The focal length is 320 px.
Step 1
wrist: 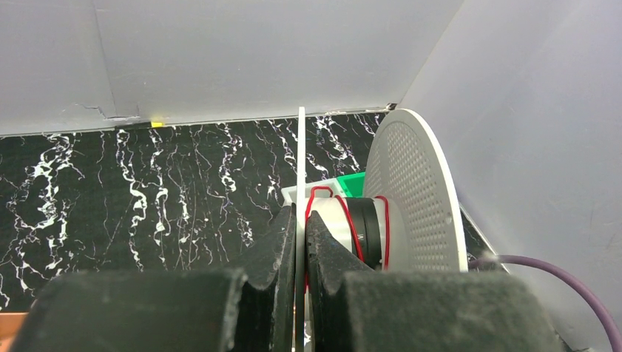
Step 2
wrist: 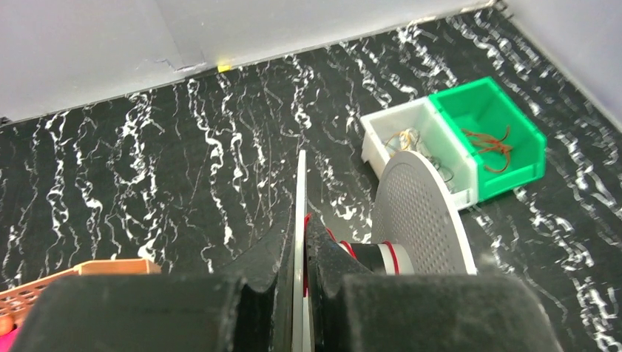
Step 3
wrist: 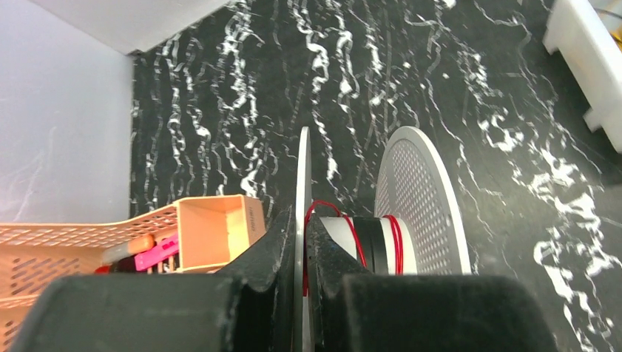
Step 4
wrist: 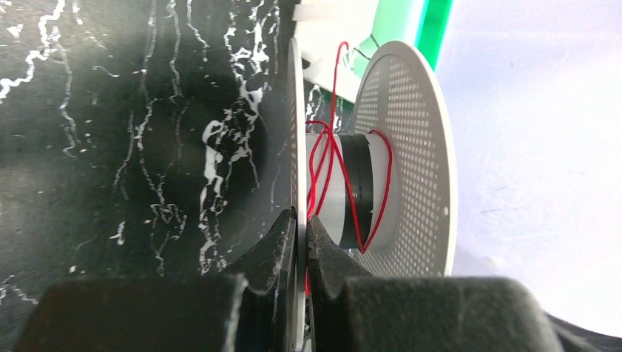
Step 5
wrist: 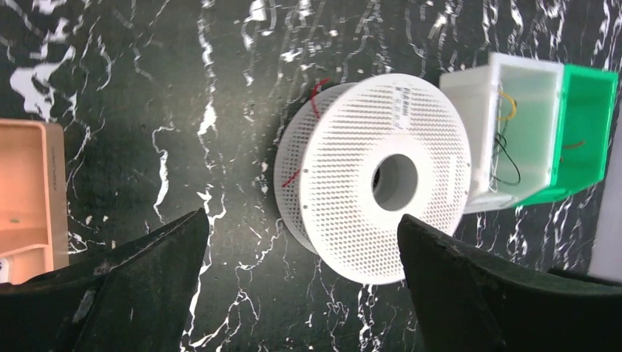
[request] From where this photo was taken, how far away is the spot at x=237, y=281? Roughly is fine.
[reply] 0.32 meters from the camera.
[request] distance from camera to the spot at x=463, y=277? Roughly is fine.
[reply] The spot at x=463, y=277 sits about 0.09 meters away.
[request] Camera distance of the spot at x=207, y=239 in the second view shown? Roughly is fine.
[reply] The spot at x=207, y=239 in the second view shown sits about 0.49 meters away.
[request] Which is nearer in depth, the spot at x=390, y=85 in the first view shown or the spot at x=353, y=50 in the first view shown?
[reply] Closer: the spot at x=353, y=50 in the first view shown
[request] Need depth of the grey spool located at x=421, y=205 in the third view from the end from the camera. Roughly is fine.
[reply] 0.16 meters from the camera.
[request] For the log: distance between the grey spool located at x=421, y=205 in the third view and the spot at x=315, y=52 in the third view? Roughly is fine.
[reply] My estimate is 0.35 meters.
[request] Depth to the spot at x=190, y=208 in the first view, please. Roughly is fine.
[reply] It's roughly 0.60 meters from the lens.
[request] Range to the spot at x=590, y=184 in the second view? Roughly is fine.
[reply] That's 0.53 meters.
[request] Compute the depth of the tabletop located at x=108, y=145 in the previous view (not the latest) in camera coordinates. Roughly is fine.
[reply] Roughly 0.19 meters from the viewpoint.
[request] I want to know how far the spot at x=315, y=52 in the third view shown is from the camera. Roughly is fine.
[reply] Maybe 0.46 meters.
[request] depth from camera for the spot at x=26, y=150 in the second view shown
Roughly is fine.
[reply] Close to 0.58 meters.
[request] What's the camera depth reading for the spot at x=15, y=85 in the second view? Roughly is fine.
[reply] Approximately 0.58 meters.
